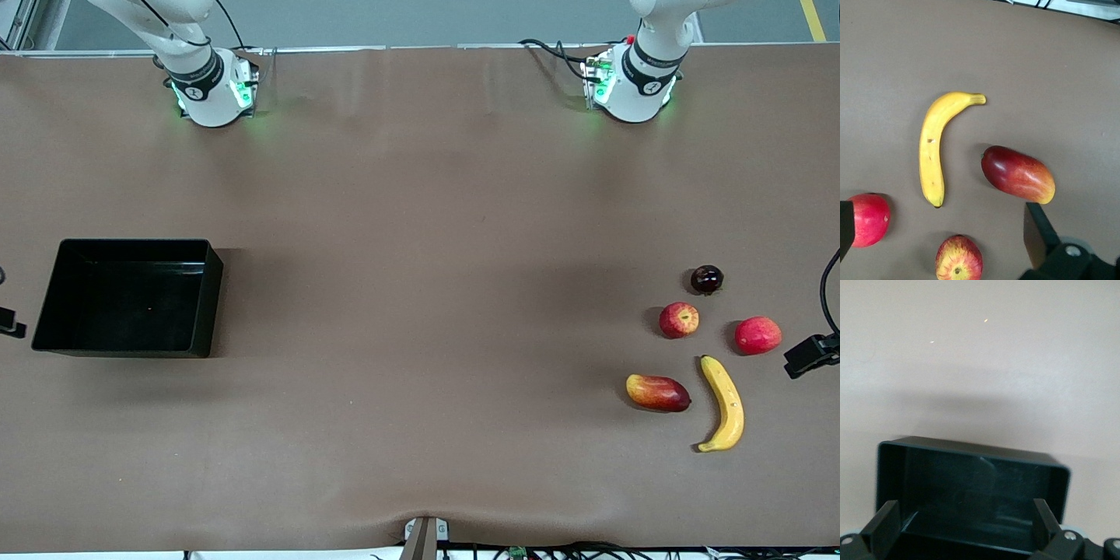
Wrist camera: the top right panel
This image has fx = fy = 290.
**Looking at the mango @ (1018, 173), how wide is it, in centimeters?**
6.3 cm

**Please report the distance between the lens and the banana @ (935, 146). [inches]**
17.6 in

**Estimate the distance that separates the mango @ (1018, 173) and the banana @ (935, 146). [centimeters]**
13.0 cm

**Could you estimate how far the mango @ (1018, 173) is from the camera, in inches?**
16.5 in

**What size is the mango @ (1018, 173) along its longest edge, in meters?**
0.118 m

